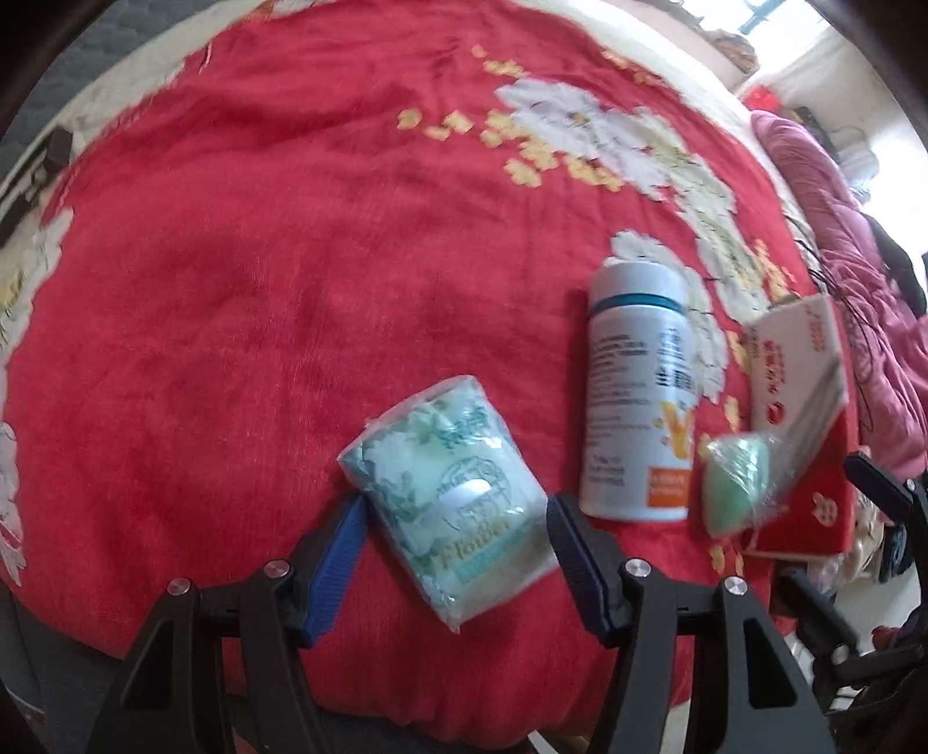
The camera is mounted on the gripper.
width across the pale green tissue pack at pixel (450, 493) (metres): 0.05
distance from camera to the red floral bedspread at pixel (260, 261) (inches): 5
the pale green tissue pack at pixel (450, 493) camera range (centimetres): 11
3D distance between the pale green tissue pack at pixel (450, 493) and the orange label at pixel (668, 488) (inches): 3
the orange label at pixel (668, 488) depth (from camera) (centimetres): 12
